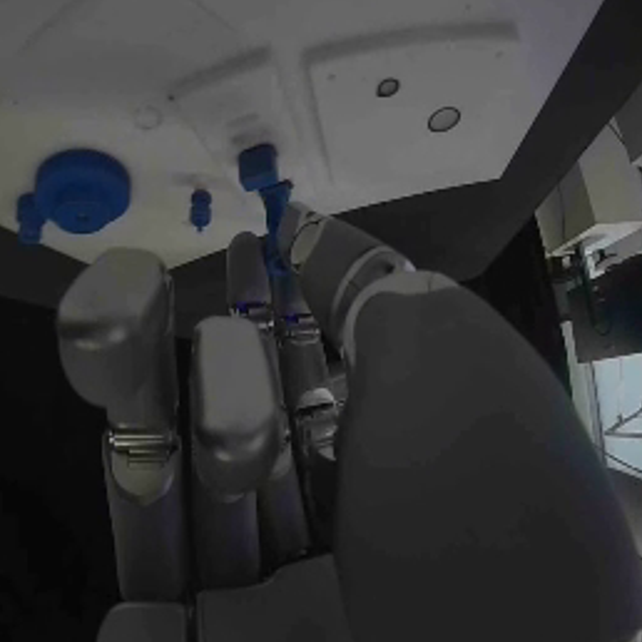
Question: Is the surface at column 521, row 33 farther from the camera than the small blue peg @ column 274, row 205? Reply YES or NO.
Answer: NO

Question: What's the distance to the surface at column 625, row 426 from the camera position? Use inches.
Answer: About 97.9 in.

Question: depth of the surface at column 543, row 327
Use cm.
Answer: It's about 126.2 cm away.

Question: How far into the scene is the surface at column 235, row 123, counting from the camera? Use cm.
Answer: Depth: 17.1 cm.

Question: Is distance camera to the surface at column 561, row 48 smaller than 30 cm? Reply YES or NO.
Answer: YES

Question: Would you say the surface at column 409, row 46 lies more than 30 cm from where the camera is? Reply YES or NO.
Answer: NO

